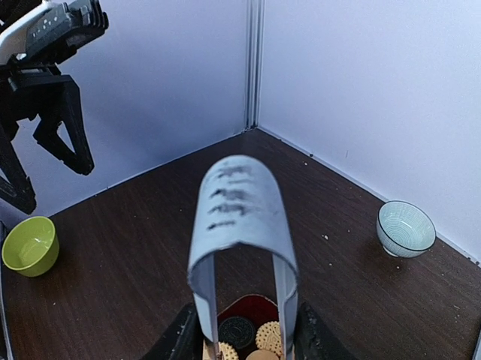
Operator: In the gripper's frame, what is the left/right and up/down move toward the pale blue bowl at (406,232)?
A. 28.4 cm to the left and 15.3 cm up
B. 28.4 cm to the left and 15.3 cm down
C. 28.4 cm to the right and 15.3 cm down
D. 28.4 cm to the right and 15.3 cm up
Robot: C
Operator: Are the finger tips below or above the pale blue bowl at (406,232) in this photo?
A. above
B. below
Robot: B
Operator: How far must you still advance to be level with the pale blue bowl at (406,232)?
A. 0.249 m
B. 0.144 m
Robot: A
